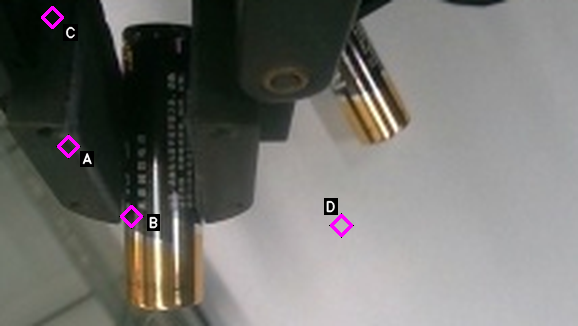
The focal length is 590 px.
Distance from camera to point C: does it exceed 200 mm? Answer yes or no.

No.

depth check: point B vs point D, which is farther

Point D.

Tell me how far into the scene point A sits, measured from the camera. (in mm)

About 74 mm.

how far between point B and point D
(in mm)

About 86 mm.

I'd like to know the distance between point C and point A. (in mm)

About 17 mm.

